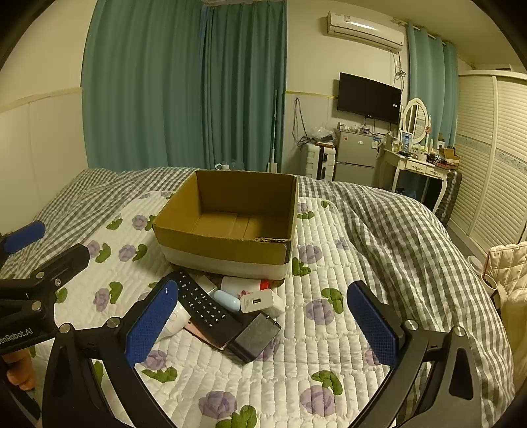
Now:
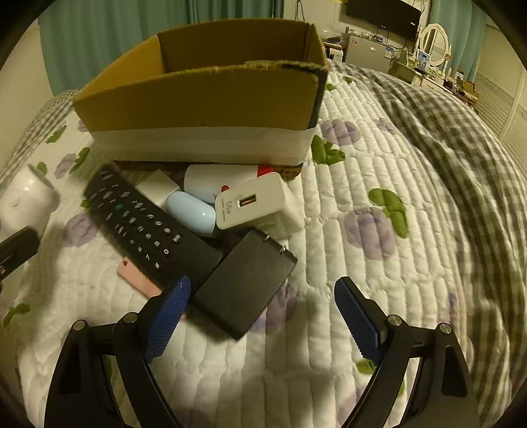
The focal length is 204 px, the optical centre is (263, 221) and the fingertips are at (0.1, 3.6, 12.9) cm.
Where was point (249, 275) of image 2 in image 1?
[259, 333]
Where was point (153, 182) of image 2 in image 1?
[203, 282]
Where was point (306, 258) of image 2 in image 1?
[285, 325]
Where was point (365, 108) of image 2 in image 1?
[331, 231]
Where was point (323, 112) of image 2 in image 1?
[302, 240]
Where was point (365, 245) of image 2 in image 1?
[315, 318]
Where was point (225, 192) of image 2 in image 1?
[245, 295]
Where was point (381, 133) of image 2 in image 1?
[337, 250]
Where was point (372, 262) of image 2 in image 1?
[319, 326]
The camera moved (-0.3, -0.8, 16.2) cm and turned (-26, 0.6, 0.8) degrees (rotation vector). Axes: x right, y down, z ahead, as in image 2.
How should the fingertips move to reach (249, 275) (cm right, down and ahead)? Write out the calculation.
Match in image 1: (259, 333)
Lens distortion: too large to triangulate
Depth ≈ 11.2 cm
Right of the camera = (x − centre x) × depth / focal length = (249 − 263) × 11.2 / 204 = -0.8 cm
Down from the camera = (y − centre y) × depth / focal length = (275 − 221) × 11.2 / 204 = 3.0 cm
From the fingertips = (right, down, depth) − fingertips = (-0.8, 3.0, 11.2) − (0.1, 3.6, 12.9) = (-0.9, -0.6, -1.7) cm
Between the fingers? yes
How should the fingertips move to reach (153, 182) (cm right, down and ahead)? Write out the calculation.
Match in image 1: (203, 282)
Lens distortion: too large to triangulate
Depth ≈ 17.1 cm
Right of the camera ≈ -10.4 cm
Down from the camera ≈ -3.6 cm
From the fingertips = (right, down, depth) − fingertips = (-10.4, -3.6, 17.1) − (0.1, 3.6, 12.9) = (-10.5, -7.2, 4.2) cm
Between the fingers? no
